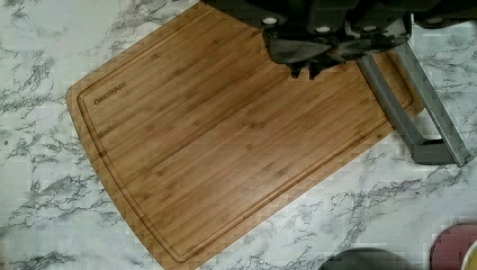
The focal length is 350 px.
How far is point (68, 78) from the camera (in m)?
0.476
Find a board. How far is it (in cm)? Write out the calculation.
Position in the image: (225, 146)
Endpoints: (161, 27), (284, 204)
Size in pixels = √((284 - 161)² + (204 - 27)²) = 216 px
Physical size ≈ 28.9 cm
Distance = focal length · physical size / size in pixels = 350 · 28.9 / 216 = 46.8 cm
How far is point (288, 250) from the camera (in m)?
0.449
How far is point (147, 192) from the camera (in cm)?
45.4
